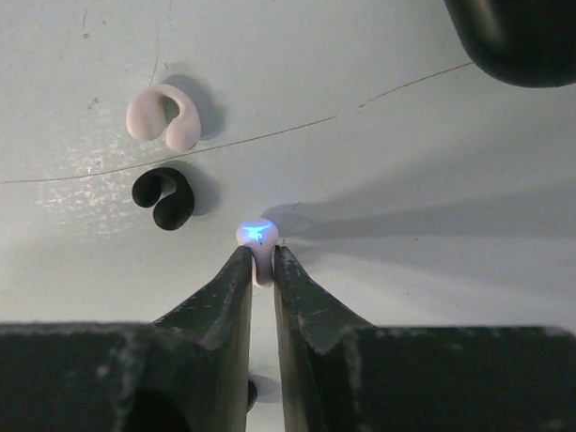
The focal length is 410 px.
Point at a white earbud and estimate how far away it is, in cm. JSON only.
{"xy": [145, 108], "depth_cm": 14.7}
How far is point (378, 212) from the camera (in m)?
0.14
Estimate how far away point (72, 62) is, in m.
0.16
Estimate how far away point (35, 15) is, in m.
0.16
